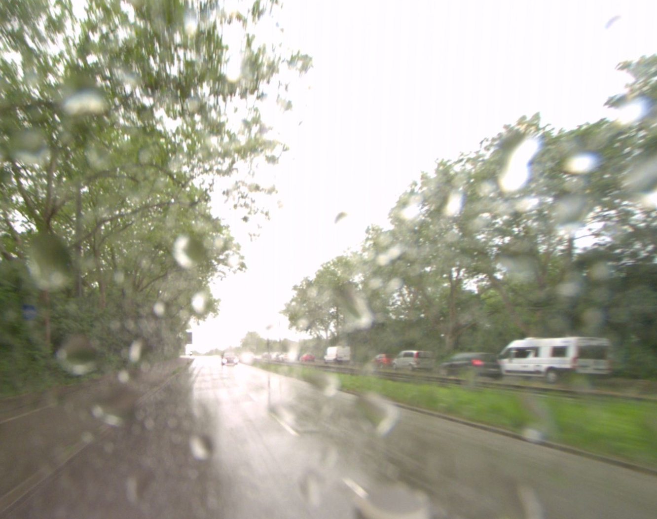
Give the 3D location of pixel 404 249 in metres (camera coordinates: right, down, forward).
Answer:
(6.01, -0.61, 43.49)

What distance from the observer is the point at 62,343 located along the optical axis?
57.9 ft

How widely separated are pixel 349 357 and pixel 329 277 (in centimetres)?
1563

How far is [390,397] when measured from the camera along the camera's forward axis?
13706 mm

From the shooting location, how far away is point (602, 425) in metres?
7.48

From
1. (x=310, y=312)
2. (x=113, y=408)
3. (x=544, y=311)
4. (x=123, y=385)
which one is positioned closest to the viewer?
(x=113, y=408)

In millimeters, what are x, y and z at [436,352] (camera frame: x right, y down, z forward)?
(11171, 10293, 52884)

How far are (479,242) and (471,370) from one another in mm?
18453

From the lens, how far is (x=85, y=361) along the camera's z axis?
2148 cm

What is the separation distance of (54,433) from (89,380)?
47.4 ft

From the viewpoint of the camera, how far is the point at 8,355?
41.5 ft

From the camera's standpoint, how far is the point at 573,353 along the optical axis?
87.1 feet

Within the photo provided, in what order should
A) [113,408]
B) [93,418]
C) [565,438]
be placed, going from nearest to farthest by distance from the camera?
[565,438]
[93,418]
[113,408]

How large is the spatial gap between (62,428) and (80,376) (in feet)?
42.6

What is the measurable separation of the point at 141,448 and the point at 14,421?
389cm

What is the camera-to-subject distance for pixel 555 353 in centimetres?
2797

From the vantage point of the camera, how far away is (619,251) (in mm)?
32711

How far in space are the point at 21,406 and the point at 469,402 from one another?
37.7ft

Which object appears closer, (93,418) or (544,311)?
(93,418)

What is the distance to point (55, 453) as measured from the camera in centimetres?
582

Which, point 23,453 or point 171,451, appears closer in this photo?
point 23,453

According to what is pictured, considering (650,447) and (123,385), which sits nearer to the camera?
(650,447)

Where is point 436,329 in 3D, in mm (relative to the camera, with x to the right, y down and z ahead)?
(11477, 8153, 55389)
